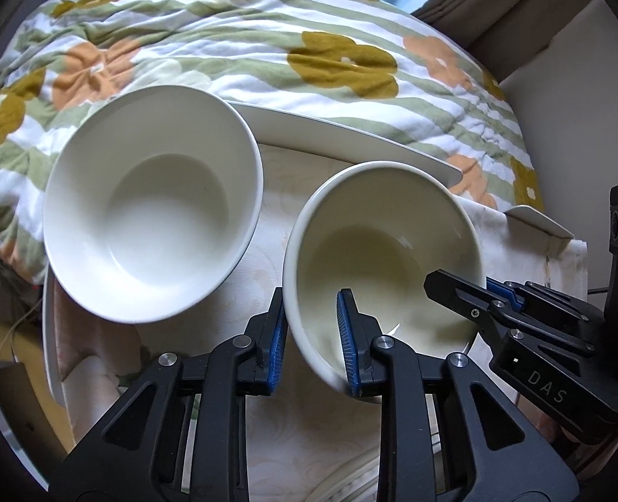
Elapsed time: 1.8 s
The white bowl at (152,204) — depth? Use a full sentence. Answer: From the lens, the white bowl at (152,204) is about 12.9 cm away.
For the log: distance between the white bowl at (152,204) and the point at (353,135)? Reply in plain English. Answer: Straight-line distance, the white bowl at (152,204) to the point at (353,135): 13.7 cm.
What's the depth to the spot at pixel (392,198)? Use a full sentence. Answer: The spot at pixel (392,198) has a depth from the camera of 13.1 cm.
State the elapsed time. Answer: 1.8 s
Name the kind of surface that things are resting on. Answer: A pale, cloth-like covering
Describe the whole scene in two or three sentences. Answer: Two plain, light-coloured bowls sit side by side on a pale covering, with the black jaws of a gripper around the rim of the right-hand one. Another black gripper arm marked "DAS" reaches in from the right. Behind them is a striped fabric with orange and mustard flowers.
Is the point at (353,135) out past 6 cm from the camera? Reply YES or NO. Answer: YES.
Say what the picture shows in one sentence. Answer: Black grippers with blue pads are at a cream bowl that sits beside a white one, in front of flowery striped fabric.
